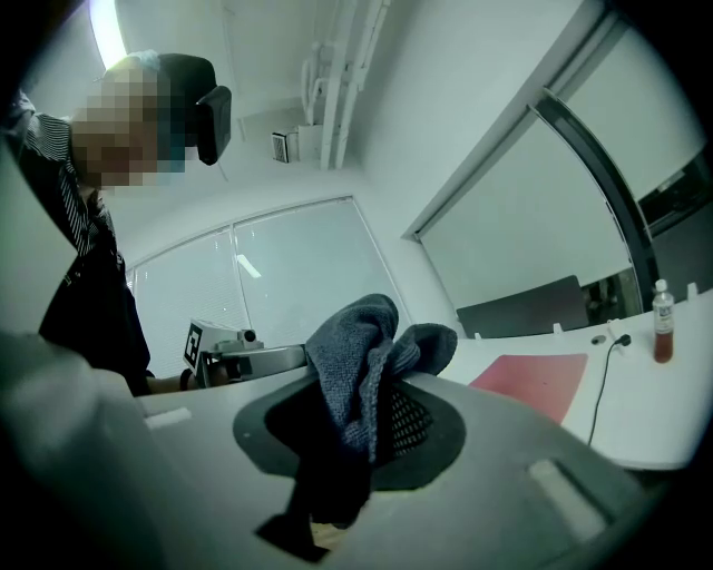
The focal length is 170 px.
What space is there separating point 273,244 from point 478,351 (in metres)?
1.64

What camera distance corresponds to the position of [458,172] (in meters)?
0.79

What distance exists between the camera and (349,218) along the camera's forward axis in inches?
58.44

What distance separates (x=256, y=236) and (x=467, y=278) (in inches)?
66.44

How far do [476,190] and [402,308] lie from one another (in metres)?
0.99

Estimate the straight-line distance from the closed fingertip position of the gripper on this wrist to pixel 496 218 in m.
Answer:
1.14

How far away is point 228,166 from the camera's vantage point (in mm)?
1442

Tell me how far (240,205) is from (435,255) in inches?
71.88

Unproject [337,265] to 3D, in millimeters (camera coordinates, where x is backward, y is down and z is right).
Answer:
(-1337, -134, -149)

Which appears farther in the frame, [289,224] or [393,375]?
[289,224]

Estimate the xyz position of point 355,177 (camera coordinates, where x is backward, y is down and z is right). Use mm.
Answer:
(-1645, -1129, 4)

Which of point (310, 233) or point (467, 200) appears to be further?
point (310, 233)

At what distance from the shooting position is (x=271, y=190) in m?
1.43

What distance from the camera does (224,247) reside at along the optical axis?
120.3 centimetres

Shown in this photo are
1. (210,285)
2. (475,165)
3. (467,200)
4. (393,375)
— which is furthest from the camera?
(210,285)

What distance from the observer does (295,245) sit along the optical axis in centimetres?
132.2

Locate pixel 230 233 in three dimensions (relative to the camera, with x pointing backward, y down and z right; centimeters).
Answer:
(-124.2, -42.8, -109.3)

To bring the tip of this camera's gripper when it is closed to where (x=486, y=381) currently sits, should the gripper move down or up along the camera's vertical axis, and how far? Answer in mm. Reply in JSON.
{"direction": "down", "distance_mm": 352}

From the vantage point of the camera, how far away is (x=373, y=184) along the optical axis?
159.4 centimetres

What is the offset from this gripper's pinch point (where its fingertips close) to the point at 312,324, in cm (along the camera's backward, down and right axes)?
(-107.2, 25.3, -30.4)

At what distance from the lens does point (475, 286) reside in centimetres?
103.6

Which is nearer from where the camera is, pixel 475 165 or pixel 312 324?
pixel 475 165

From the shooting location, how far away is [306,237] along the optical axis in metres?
1.36

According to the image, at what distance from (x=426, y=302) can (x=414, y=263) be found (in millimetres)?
352

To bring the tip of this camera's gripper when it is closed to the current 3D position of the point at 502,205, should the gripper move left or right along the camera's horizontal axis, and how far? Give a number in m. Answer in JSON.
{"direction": "right", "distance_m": 0.821}

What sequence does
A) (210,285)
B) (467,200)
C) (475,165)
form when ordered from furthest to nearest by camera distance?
(210,285) > (467,200) > (475,165)

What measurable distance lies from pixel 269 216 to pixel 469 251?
64.04 inches
